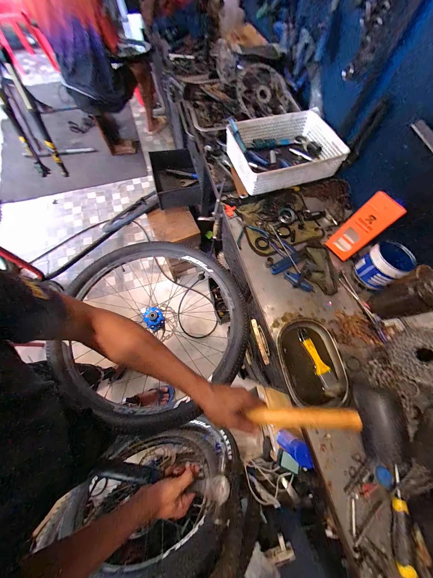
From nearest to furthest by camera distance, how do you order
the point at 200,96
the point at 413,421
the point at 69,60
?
the point at 413,421, the point at 200,96, the point at 69,60

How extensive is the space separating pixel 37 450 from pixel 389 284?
98.0 cm

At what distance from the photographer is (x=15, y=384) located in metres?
0.556

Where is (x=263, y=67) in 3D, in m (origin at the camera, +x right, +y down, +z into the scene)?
(0.166, -0.778, 0.715)

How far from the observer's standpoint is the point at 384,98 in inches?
20.35

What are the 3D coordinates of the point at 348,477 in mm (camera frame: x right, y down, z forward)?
(288, 409, 442)

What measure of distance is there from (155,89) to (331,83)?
5.869 ft

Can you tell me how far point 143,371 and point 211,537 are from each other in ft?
2.283

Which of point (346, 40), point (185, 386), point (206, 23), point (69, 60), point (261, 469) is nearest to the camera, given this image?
point (185, 386)

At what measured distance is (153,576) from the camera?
1.853ft

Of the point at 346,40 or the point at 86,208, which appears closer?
the point at 346,40

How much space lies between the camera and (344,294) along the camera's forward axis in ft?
1.881

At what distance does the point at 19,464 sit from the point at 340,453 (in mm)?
741

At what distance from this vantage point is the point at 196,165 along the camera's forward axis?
1121mm

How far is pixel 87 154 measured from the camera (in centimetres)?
184.2

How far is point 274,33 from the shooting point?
0.690 m

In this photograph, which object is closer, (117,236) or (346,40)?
(346,40)

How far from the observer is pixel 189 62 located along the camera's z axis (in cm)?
91.6

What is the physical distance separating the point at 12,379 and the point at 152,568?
659mm

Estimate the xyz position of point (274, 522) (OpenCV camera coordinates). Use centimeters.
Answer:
(24.3, 98.3, 85.7)

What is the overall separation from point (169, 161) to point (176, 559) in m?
1.593

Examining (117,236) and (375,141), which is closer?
(375,141)

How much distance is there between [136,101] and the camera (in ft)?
6.018
